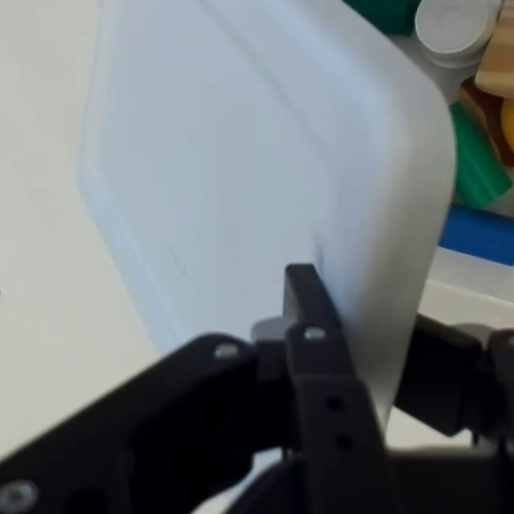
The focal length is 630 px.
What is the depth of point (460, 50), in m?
0.356
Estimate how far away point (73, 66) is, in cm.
54.2
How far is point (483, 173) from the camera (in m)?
0.374
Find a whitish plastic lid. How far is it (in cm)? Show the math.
Position in the image: (459, 9)
Edges: (418, 7), (490, 36)
Apparent size = √((490 - 418)² + (36 - 7)²) = 78 px
Physical size ≈ 4.3 cm
Depth = focal length · physical size / apparent size = 630 · 4.3 / 78 = 34.7 cm
